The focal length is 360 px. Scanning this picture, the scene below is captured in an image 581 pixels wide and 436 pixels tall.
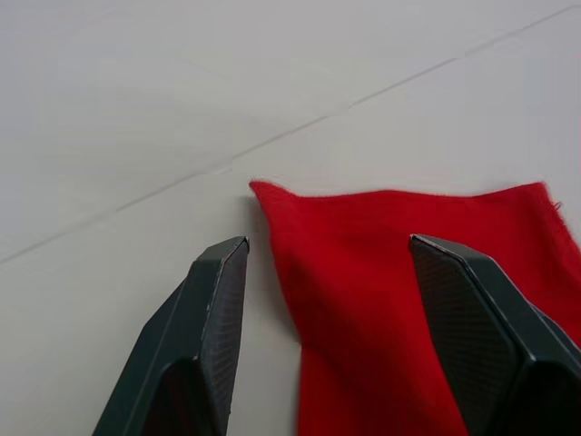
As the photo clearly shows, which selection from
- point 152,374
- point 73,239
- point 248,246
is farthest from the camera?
point 73,239

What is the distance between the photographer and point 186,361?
56mm

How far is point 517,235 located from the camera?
139mm

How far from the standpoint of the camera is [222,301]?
0.229ft

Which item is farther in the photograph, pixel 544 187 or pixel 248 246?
pixel 544 187

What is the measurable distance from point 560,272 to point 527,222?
2.2 cm

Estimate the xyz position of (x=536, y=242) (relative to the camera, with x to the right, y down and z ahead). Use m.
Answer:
(0.095, 0.010, 0.137)

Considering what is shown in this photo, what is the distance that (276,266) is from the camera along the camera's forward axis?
0.117 meters

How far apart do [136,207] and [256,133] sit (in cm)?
6.0

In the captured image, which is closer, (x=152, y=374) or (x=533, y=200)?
(x=152, y=374)

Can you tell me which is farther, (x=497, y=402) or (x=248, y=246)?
(x=248, y=246)

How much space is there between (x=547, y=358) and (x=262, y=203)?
0.093 meters

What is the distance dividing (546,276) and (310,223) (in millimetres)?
90

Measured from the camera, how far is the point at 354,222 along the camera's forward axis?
12.9cm

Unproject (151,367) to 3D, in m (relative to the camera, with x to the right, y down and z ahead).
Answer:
(-0.022, 0.024, 0.056)

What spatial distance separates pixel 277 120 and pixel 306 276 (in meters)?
0.084

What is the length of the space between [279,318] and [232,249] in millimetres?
38

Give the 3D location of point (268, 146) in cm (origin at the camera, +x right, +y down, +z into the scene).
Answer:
(-1.0, -3.1, 15.7)

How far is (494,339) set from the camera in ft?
0.197

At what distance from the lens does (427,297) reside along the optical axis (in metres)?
0.087

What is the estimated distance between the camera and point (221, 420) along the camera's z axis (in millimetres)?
66

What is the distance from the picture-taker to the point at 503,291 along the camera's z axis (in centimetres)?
6.4

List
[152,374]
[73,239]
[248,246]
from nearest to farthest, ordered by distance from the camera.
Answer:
1. [152,374]
2. [248,246]
3. [73,239]
